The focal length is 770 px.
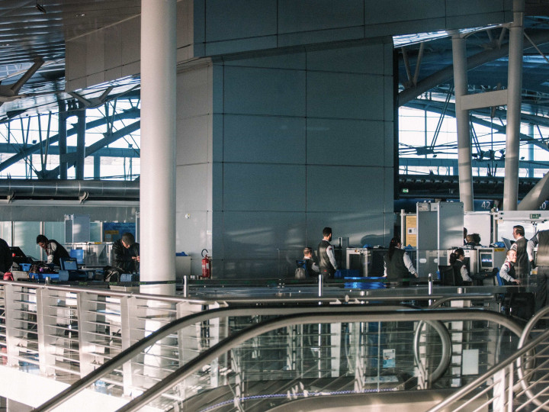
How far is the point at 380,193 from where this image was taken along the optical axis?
57.9ft

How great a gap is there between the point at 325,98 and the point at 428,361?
10563mm

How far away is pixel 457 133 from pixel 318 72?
12.1 meters

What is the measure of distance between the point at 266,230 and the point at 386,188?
3.11 meters

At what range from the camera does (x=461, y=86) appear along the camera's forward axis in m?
26.7

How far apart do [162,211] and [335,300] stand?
3001 mm

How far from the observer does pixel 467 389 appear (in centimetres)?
488

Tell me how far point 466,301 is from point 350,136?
26.3ft

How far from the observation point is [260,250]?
16.5m

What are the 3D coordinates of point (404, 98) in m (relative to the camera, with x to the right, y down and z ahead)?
(5.92, -4.92, 35.24)

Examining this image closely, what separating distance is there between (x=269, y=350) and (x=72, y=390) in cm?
311

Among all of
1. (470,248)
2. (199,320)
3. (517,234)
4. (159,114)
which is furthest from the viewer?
(470,248)

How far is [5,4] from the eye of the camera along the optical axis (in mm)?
14872

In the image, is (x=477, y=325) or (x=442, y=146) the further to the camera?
(x=442, y=146)

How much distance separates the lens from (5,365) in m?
9.11

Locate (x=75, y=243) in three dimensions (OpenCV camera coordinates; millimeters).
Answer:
(-6926, 1311, 26496)

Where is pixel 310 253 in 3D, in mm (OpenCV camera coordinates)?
(754, 994, 16063)

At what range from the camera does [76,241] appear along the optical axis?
92.7 ft

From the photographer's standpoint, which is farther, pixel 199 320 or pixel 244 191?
pixel 244 191

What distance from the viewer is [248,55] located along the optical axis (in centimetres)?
1615

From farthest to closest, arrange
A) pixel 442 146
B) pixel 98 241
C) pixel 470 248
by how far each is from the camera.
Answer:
pixel 442 146
pixel 98 241
pixel 470 248

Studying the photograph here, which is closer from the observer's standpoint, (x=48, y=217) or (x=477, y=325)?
(x=477, y=325)

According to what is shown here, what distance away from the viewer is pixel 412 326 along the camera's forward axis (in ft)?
28.8
